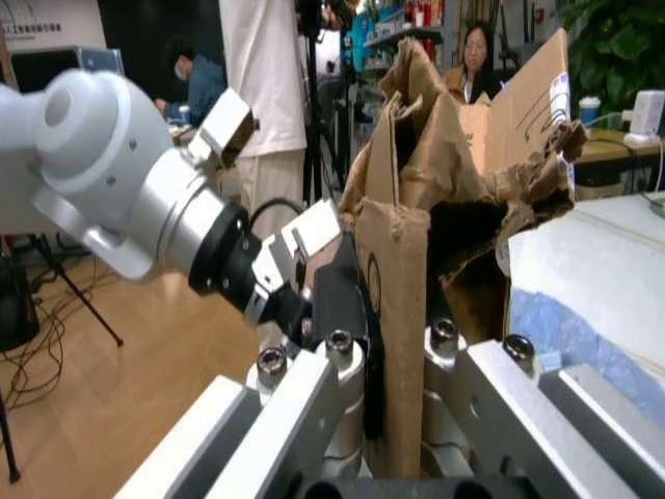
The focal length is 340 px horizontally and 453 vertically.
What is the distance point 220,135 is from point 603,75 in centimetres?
277.3

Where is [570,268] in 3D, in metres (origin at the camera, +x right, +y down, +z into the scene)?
(0.414, 0.026, 0.577)

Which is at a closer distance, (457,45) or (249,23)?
(249,23)

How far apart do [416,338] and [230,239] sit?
235mm

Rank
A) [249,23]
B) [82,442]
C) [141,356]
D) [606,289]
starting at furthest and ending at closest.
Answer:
1. [141,356]
2. [82,442]
3. [249,23]
4. [606,289]

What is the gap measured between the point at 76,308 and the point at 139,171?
2.47 meters

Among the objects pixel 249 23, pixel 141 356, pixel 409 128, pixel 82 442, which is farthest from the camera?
pixel 141 356

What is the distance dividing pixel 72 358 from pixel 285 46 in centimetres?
169.3

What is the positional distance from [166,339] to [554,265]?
1.87m

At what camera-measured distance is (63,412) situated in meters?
1.49

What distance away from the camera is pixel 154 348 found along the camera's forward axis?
181.5 cm

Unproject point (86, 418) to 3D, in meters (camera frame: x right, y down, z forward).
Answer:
(-1.067, 0.555, 1.453)

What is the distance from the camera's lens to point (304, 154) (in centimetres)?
129.2

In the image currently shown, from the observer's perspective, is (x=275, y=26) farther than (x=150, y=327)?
No

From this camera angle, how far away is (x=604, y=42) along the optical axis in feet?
7.08

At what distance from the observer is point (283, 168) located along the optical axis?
1.22 meters

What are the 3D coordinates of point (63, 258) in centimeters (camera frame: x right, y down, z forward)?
(-222.2, 5.9, 277.2)

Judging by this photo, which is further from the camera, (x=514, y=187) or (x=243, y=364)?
(x=243, y=364)

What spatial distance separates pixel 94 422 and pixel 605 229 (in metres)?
1.85

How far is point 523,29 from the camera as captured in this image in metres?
2.98

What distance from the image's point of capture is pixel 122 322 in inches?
79.80

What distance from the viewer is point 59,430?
1.41 meters

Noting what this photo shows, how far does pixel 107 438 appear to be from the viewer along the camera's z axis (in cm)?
136.7
